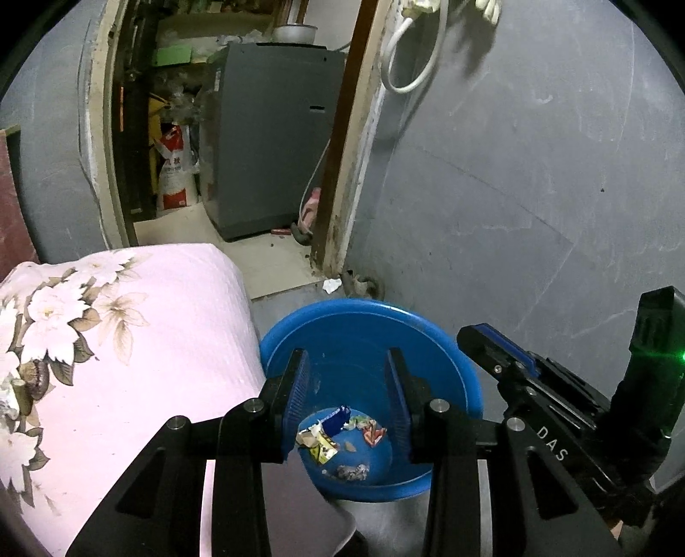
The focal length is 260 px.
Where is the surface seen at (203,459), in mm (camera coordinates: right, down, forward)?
(-45, 54, 62)

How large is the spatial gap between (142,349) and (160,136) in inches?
56.54

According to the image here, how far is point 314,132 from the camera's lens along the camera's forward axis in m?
0.952

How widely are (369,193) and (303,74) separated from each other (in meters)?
0.557

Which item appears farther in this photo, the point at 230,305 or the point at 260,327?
the point at 260,327

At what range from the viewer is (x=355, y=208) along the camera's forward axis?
859mm

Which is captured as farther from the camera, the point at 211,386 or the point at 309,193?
the point at 309,193

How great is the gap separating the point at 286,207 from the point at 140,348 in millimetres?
1078

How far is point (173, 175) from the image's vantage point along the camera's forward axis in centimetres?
112.0

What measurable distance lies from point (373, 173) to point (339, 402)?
26.53 inches

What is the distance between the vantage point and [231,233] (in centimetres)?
108.0

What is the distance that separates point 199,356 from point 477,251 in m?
0.648

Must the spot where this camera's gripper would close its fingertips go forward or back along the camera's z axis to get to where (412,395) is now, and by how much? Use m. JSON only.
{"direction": "back", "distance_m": 0.047}

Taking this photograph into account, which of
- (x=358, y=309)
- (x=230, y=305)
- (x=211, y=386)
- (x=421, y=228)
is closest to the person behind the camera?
(x=211, y=386)

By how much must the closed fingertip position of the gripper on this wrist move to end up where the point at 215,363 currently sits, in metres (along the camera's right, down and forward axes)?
(-0.088, 0.017, 0.030)

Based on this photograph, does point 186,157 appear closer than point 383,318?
No

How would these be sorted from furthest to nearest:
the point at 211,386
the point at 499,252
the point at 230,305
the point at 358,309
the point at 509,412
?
the point at 499,252, the point at 358,309, the point at 230,305, the point at 211,386, the point at 509,412

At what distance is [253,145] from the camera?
84.7 centimetres

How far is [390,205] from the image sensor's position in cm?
83.1

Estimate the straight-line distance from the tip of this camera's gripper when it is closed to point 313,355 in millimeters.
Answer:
273

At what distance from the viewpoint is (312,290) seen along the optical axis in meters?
0.970

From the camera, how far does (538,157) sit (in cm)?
39.7

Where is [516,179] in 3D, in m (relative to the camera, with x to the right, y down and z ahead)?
(0.390, -0.247, 0.462)

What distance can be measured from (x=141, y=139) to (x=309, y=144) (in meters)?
0.878

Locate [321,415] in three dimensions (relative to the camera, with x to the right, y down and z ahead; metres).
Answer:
(-0.045, 0.250, 0.475)

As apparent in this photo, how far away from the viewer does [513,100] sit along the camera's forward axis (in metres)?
0.385

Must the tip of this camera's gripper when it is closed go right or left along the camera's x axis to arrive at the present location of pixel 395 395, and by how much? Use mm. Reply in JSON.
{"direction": "right", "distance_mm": 19}
